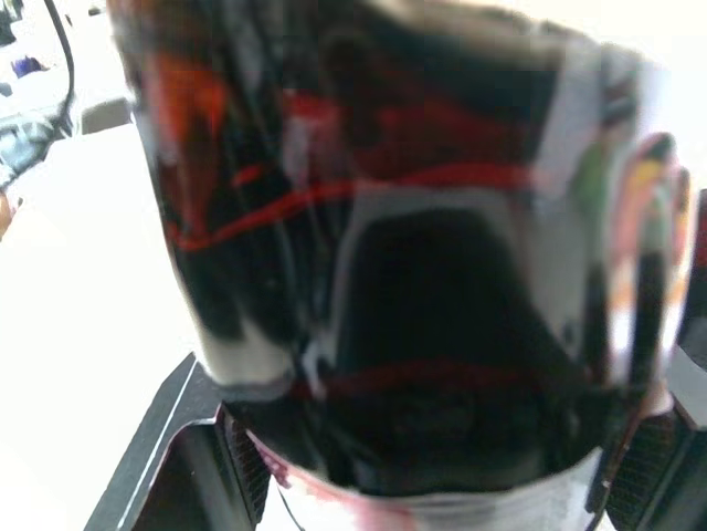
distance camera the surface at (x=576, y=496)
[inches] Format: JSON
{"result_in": 2.5}
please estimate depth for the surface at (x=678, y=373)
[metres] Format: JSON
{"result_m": 0.063}
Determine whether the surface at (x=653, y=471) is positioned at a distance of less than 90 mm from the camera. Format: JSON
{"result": true}
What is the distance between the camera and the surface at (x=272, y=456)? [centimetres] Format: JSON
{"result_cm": 6.6}
